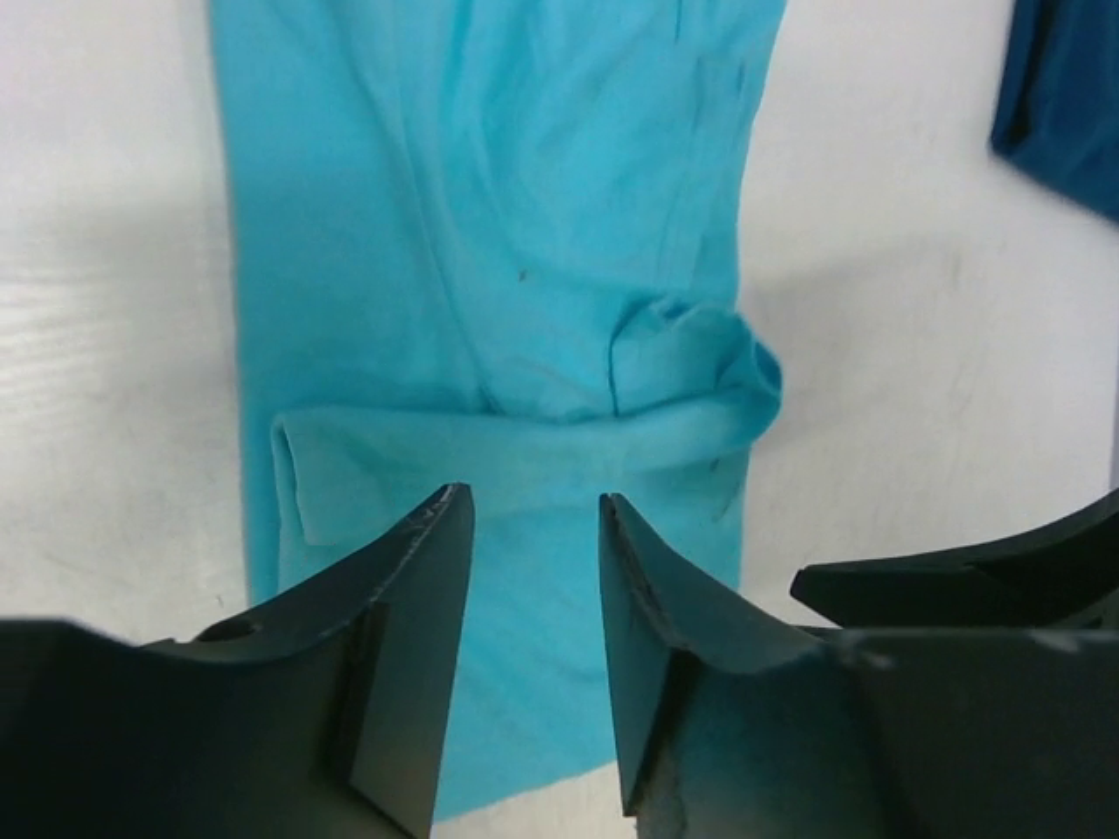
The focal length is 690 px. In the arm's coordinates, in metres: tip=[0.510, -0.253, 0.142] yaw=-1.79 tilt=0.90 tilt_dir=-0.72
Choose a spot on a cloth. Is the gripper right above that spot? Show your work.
Cloth: pixel (483, 191)
Where the gripper would land: (383, 440)
Gap right in the image ≈ 0.042 m
Gap up in the image ≈ 0.091 m
Image right, in the arm's axes = (cos(yaw), sin(yaw)) = (cos(-1.79), sin(-1.79)) = (-0.217, -0.976)
Image up, in the arm's axes = (-sin(yaw), cos(yaw)) = (0.976, -0.217)
Move = gap right × image right + gap up × image up = 0.042 × (-0.217, -0.976) + 0.091 × (0.976, -0.217) = (0.080, -0.061) m
Target = tip + move = (0.510, -0.253) + (0.080, -0.061) = (0.590, -0.314) m
Length of the move = √(0.080² + (-0.061)²) = 0.101 m
Lined up (within 0.02 m)? 0.101 ≥ 0.02, so no
